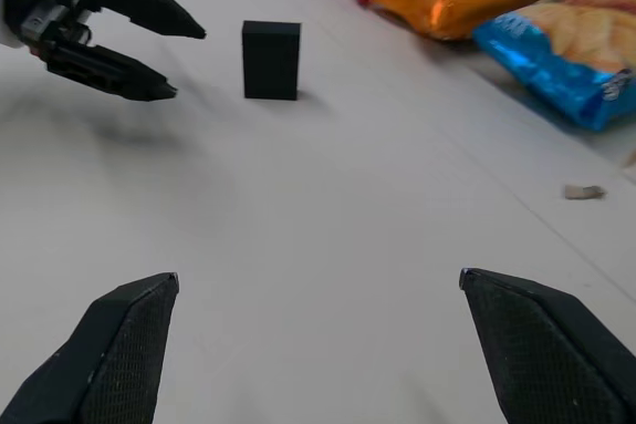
**Question:** will need to grip the small black box at x=271, y=43, how wide is it
**Answer:** 0.041 m

